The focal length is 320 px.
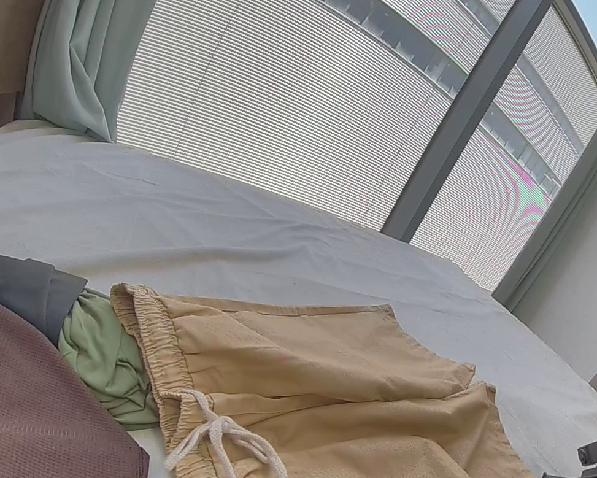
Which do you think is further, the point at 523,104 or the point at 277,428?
the point at 523,104

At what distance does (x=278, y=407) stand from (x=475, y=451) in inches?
10.07

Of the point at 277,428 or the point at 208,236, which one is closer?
the point at 277,428

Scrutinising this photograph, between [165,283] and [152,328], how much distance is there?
16.7 centimetres

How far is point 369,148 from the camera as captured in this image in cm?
140.9

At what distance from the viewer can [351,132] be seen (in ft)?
4.447

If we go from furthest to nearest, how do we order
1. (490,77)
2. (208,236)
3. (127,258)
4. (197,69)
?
(490,77), (197,69), (208,236), (127,258)

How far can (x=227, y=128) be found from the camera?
1.197 metres

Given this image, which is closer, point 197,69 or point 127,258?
point 127,258

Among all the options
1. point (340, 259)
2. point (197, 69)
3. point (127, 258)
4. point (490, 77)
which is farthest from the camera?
point (490, 77)

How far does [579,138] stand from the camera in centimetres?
157.4

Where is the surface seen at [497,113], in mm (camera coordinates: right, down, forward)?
(937, -689, 1387)

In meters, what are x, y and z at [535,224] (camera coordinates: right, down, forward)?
(1.549, -0.183, 1.769)

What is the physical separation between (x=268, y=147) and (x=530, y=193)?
1.548m

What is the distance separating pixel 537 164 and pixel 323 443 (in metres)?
2.017

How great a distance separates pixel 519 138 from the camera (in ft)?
4.858

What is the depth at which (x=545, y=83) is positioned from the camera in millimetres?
1376

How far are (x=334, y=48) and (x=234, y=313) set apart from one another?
115.4 centimetres

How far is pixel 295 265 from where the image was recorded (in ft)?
2.123

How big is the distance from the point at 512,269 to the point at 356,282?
5.415ft

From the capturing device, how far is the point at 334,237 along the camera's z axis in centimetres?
99.8

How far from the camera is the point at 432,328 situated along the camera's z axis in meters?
0.635

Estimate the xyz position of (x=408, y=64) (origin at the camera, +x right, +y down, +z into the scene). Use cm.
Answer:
(42.4, -77.6, 129.0)
